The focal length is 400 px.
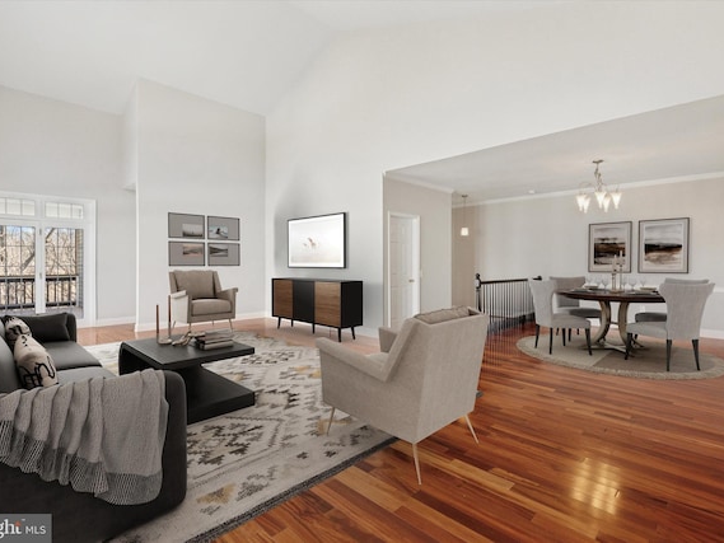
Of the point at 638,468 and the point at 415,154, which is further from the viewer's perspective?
the point at 415,154

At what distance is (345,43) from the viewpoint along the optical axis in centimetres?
643

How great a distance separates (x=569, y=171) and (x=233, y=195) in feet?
19.9

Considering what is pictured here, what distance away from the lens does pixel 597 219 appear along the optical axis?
7.01m

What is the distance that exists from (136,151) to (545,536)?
7.53 metres

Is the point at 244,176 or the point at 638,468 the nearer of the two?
the point at 638,468

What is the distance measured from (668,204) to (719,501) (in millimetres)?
5774

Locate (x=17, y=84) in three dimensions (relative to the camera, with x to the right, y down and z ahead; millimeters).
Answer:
(-5549, -3015, 6510)

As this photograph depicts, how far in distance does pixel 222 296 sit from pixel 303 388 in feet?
11.9

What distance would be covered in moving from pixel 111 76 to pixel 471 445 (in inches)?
304

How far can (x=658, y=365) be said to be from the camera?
169 inches

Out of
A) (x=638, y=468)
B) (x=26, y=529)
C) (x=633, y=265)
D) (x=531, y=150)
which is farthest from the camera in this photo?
(x=633, y=265)

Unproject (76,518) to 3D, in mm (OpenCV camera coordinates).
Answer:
(-1104, 956, 1562)

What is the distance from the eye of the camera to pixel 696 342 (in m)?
4.18

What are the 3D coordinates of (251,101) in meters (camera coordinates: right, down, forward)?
(-2.18, -3.37, 7.88)

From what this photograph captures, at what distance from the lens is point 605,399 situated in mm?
3301

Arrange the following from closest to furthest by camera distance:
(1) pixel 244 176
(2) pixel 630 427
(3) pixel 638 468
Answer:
(3) pixel 638 468 → (2) pixel 630 427 → (1) pixel 244 176

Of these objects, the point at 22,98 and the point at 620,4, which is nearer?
the point at 620,4

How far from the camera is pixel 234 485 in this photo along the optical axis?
2.10 metres

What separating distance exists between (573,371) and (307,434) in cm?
296

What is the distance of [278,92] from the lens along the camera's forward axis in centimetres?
771

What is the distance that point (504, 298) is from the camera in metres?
7.37

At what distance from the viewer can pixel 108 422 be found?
62.1 inches
